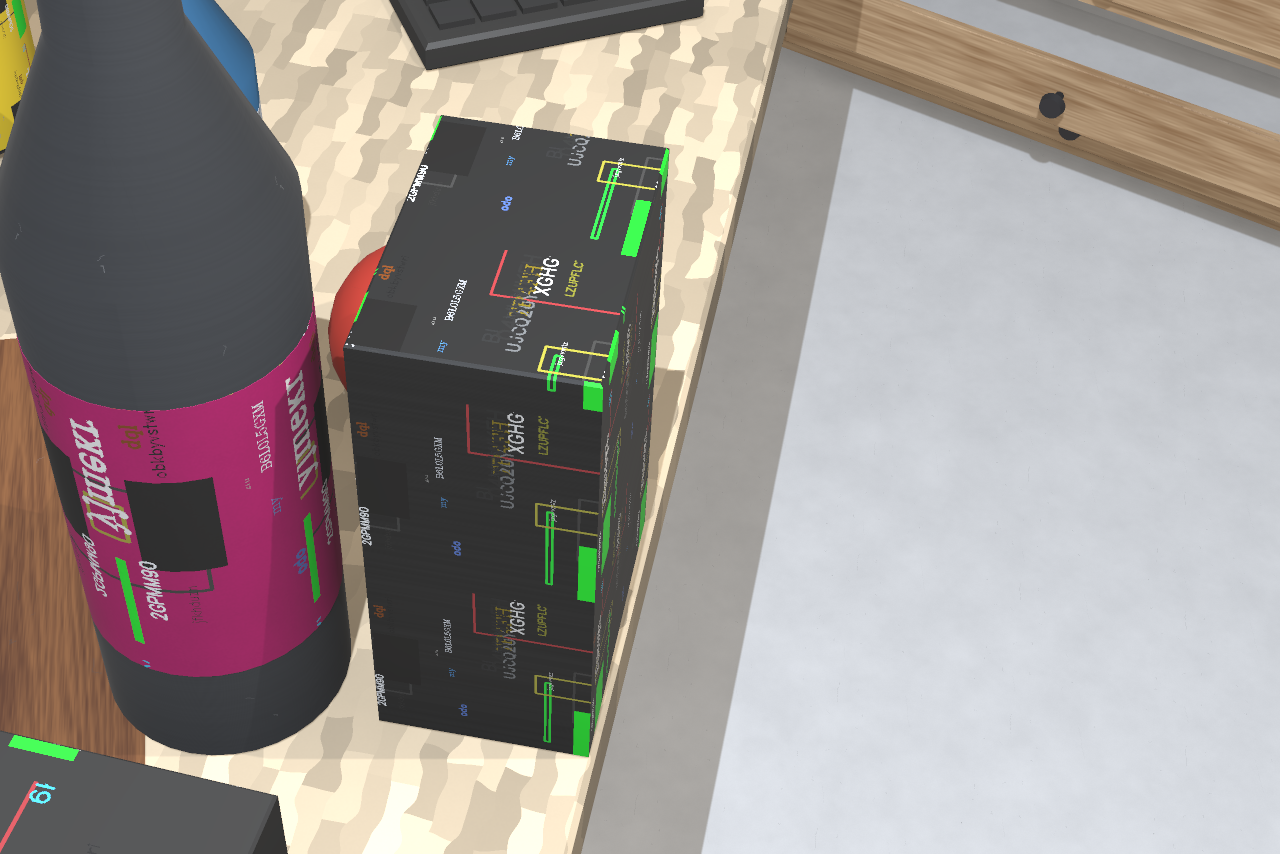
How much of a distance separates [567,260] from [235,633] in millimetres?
145

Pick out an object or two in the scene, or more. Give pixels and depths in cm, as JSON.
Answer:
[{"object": "box", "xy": [507, 427], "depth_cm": 48.8}]

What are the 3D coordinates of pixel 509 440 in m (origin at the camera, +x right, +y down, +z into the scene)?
(-0.033, 0.003, 0.492)

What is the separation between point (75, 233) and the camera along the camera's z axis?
1.453ft

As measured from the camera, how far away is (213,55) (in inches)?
17.80

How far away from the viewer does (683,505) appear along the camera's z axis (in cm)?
182.8

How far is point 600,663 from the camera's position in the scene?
578 millimetres

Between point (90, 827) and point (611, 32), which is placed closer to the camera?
point (90, 827)

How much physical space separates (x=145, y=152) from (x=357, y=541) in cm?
23.2

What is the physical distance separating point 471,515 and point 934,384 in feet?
4.865

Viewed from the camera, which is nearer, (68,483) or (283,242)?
(283,242)

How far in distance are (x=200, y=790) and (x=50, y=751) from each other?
39mm

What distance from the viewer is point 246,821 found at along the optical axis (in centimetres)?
45.5

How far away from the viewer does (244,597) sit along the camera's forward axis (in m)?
0.534

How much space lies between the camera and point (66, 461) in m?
0.501

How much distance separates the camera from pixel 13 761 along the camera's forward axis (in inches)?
18.26

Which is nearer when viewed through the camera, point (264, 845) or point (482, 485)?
point (264, 845)

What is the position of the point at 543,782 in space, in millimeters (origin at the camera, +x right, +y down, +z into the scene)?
(-29, 108, 582)
